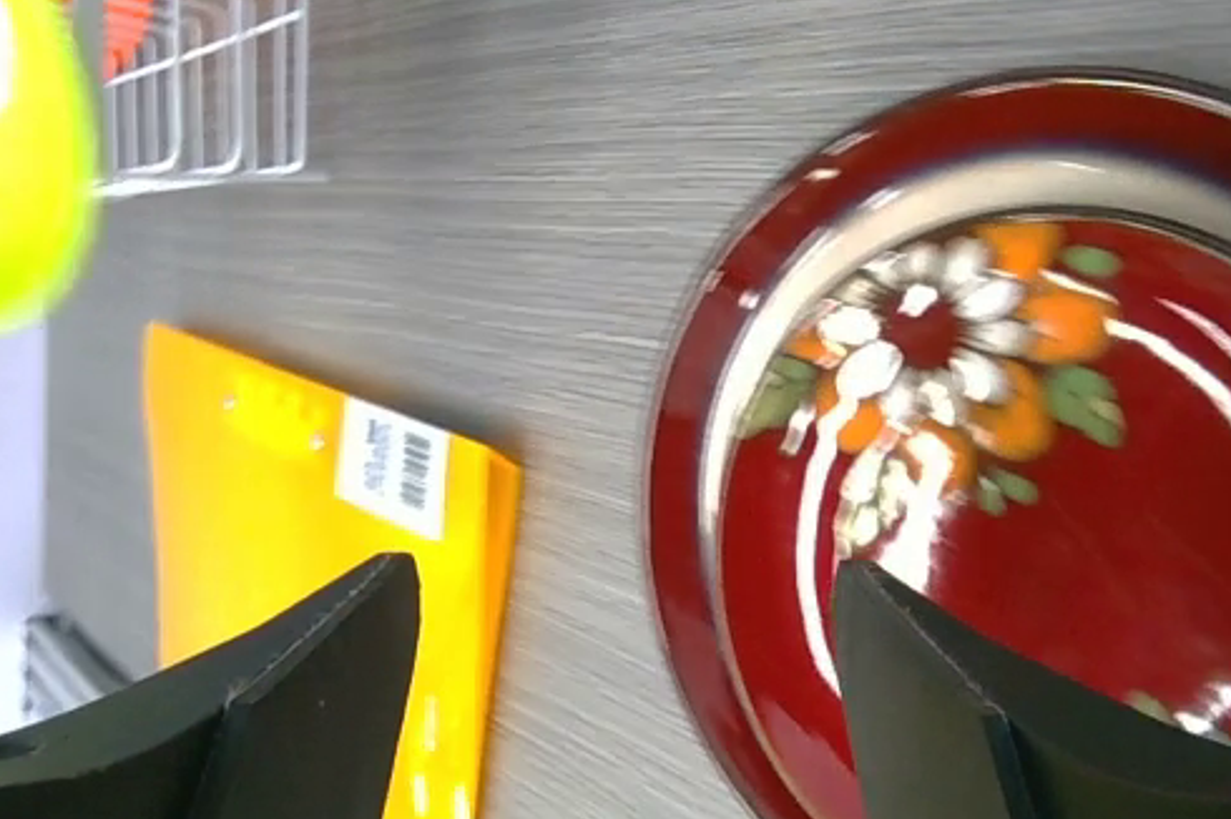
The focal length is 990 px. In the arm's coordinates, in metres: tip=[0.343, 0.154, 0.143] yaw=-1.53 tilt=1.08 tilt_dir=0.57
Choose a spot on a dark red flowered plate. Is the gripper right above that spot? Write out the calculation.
Dark red flowered plate: pixel (1051, 347)
Going straight down, the gripper lands at: (944, 534)
Offset right in the image: about 0.026 m
Offset up in the image: about 0.041 m
Image right, in the arm's axes = (cos(yaw), sin(yaw)) = (cos(-1.53), sin(-1.53)) = (0.041, -0.999)
Image up, in the arm's axes = (-sin(yaw), cos(yaw)) = (0.999, 0.041)
Move = offset right * image right + offset up * image up = 0.026 * (0.041, -0.999) + 0.041 * (0.999, 0.041) = (0.042, -0.024) m
Target = tip + move = (0.343, 0.154) + (0.042, -0.024) = (0.385, 0.130) m
Distance to move = sqrt(0.042^2 + (-0.024)^2) = 0.048 m
Lined up (within 0.02 m)? 0.048 >= 0.02, so no
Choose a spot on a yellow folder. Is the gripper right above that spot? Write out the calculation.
Yellow folder: pixel (287, 478)
Going straight down, the gripper lands at: (944, 534)
Offset right in the image: about -0.314 m
Offset up in the image: about 0.004 m
Image right, in the arm's axes = (cos(yaw), sin(yaw)) = (cos(-1.53), sin(-1.53)) = (0.041, -0.999)
Image up, in the arm's axes = (-sin(yaw), cos(yaw)) = (0.999, 0.041)
Move = offset right * image right + offset up * image up = -0.314 * (0.041, -0.999) + 0.004 * (0.999, 0.041) = (-0.009, 0.314) m
Target = tip + move = (0.343, 0.154) + (-0.009, 0.314) = (0.334, 0.468) m
Distance to move = sqrt((-0.009)^2 + 0.314^2) = 0.314 m
Lined up (within 0.02 m)? 0.314 >= 0.02, so no
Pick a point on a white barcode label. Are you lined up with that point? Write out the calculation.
White barcode label: pixel (393, 458)
Going straight down, the gripper lands at: (944, 534)
Offset right in the image: about -0.226 m
Offset up in the image: about 0.014 m
Image right, in the arm's axes = (cos(yaw), sin(yaw)) = (cos(-1.53), sin(-1.53)) = (0.041, -0.999)
Image up, in the arm's axes = (-sin(yaw), cos(yaw)) = (0.999, 0.041)
Move = offset right * image right + offset up * image up = -0.226 * (0.041, -0.999) + 0.014 * (0.999, 0.041) = (0.005, 0.226) m
Target = tip + move = (0.343, 0.154) + (0.005, 0.226) = (0.348, 0.380) m
Distance to move = sqrt(0.005^2 + 0.226^2) = 0.226 m
Lined up (within 0.02 m)? 0.226 >= 0.02, so no
